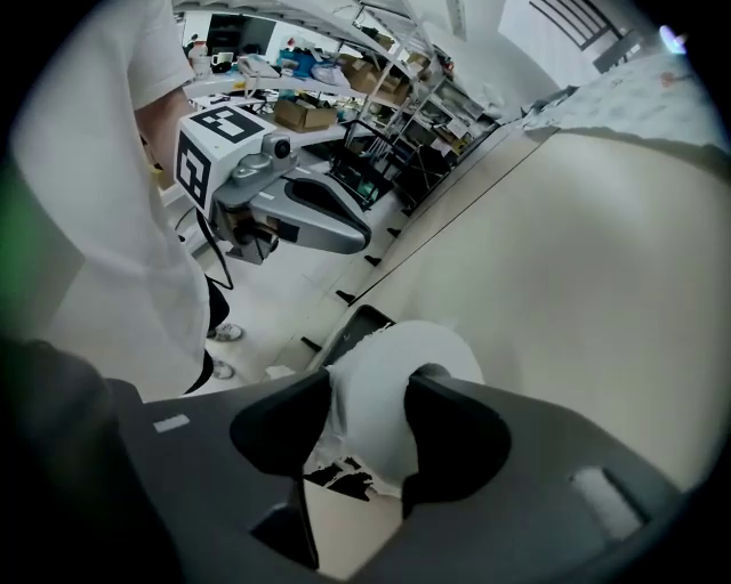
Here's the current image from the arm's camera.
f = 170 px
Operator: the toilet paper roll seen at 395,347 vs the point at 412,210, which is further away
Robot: the point at 412,210
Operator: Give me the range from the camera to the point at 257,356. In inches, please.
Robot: 39.8in
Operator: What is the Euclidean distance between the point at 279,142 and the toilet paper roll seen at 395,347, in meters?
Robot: 0.190m
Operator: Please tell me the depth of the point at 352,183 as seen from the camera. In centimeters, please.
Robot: 160.9cm
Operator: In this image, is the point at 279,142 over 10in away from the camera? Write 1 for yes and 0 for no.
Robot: 0
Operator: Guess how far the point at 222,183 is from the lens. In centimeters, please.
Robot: 10.2cm
